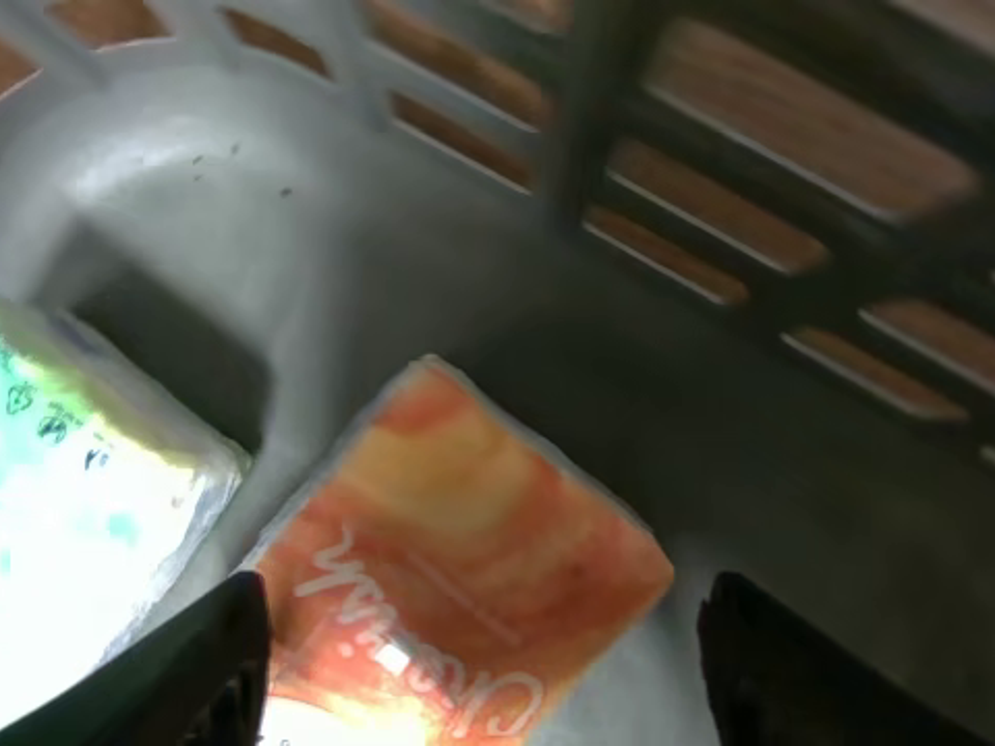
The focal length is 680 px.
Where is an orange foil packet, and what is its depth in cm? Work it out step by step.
Pixel: (475, 550)
Edges: (311, 492), (564, 694)
Size in the image = √((564 − 311)² + (694 − 492)²) = 324 px
Real size ≈ 4.8 cm
Distance = focal length × real size / size in the image = 680 × 4.8 / 324 = 10.1 cm
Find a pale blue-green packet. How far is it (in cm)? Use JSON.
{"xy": [9, 488], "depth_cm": 10.3}
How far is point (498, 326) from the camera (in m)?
0.124
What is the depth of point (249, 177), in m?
0.127
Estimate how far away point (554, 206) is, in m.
0.108
